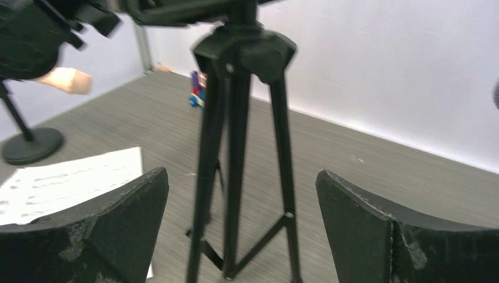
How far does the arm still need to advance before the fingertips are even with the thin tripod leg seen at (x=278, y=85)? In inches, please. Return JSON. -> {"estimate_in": 2.3}
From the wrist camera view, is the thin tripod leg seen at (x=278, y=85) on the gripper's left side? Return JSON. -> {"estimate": false}
